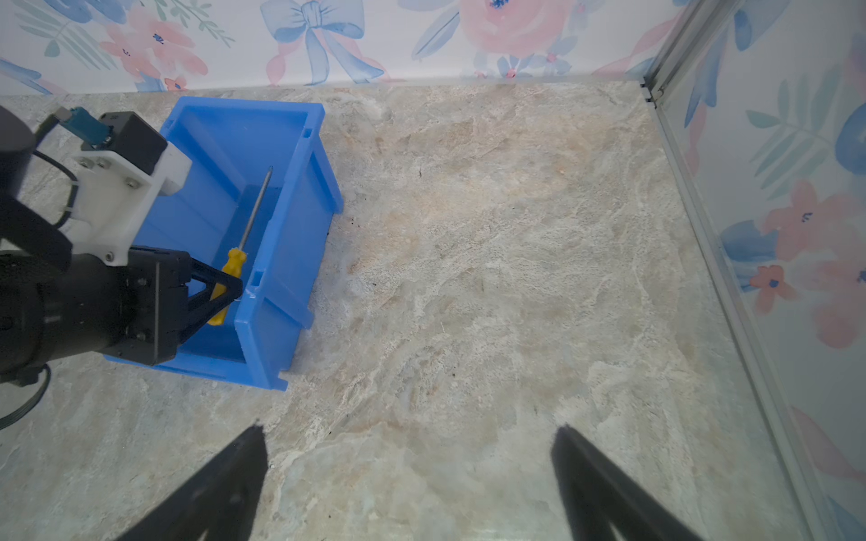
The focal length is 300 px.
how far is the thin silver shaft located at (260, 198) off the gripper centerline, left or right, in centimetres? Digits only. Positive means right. -18
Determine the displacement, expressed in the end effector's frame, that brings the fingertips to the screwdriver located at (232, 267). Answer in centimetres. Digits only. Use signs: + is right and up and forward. [-18, -4, 20]
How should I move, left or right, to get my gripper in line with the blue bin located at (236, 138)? left
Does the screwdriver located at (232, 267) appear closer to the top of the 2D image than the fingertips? yes
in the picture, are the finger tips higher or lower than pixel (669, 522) higher
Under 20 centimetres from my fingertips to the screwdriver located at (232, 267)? no
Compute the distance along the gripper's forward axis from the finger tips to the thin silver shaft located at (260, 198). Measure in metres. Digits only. 0.27
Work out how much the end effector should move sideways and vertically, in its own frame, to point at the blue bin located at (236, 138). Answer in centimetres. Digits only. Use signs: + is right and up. [-20, 6]
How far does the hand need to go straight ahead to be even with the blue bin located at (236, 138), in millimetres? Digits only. 294
